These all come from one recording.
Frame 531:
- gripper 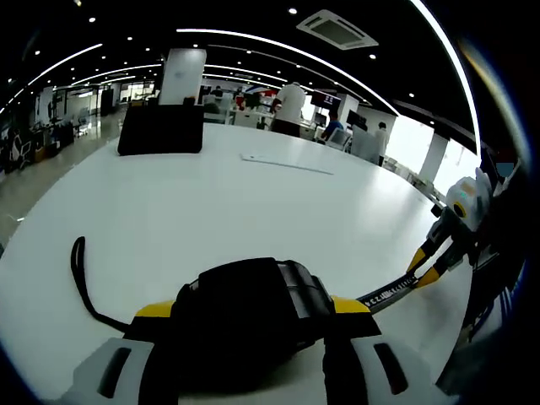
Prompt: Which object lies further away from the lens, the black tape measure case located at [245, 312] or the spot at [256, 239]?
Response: spot at [256, 239]

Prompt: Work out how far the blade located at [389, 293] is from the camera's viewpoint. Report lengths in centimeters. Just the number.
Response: 16.5

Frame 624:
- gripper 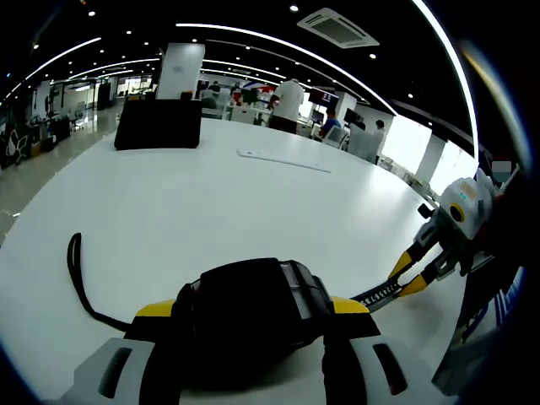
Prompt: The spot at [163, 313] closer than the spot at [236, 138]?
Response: Yes

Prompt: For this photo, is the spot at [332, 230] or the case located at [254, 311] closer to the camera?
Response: case located at [254, 311]

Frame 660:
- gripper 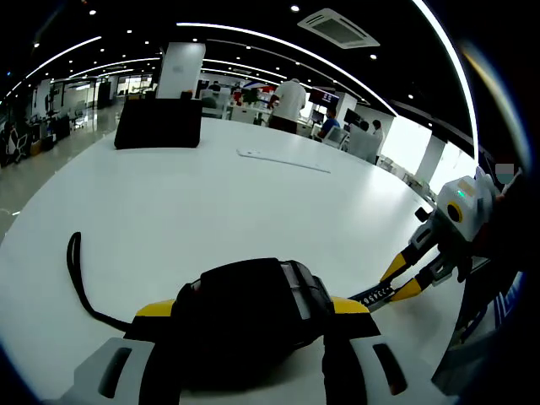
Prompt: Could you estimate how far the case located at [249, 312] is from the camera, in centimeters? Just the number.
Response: 5.9

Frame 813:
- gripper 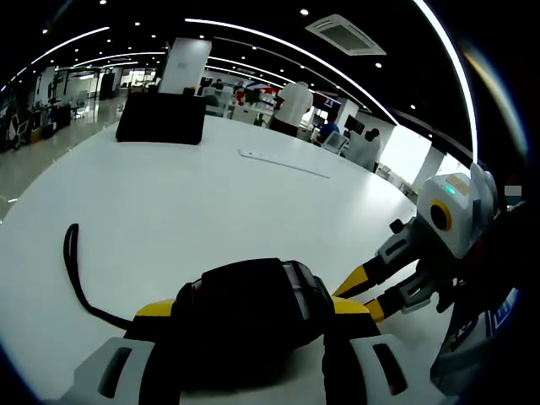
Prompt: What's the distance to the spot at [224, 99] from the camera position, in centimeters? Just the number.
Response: 249.4

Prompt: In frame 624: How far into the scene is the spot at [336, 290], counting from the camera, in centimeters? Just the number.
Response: 16.7

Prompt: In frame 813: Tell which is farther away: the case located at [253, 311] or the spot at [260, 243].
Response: spot at [260, 243]

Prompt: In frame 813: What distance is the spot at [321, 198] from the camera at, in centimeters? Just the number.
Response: 35.1

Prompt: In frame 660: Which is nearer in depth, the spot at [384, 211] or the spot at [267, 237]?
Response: spot at [267, 237]

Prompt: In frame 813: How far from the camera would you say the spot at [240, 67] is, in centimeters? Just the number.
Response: 487.3

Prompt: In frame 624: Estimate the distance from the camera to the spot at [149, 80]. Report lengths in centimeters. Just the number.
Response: 363.7

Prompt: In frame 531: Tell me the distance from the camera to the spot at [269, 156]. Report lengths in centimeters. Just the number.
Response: 47.2

